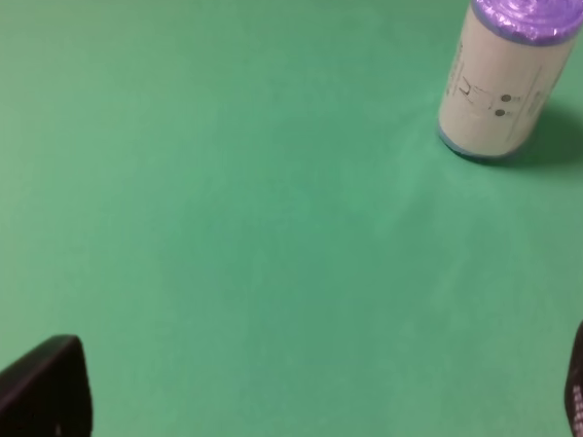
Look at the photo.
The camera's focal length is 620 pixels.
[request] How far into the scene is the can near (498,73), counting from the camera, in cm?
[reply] 35.5 cm
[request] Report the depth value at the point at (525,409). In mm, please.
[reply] 327 mm
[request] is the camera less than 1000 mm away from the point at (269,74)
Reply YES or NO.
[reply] YES
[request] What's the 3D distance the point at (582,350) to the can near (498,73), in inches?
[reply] 10.6 in
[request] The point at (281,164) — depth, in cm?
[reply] 42.5 cm
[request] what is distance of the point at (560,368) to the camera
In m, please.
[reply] 0.340 m
